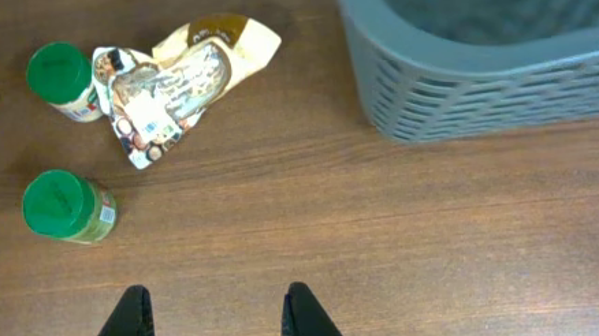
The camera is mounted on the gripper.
The distance between the lens and pixel (59, 197) is 16.2 inches.
Looking at pixel (473, 21) and the jars near (60, 204), the camera sits closer to the jars near (60, 204).
Seen from the camera, pixel (317, 11) lies at a depth of 21.4 inches.
Relative to the camera, pixel (297, 216) sits at a depth of 19.0 inches.
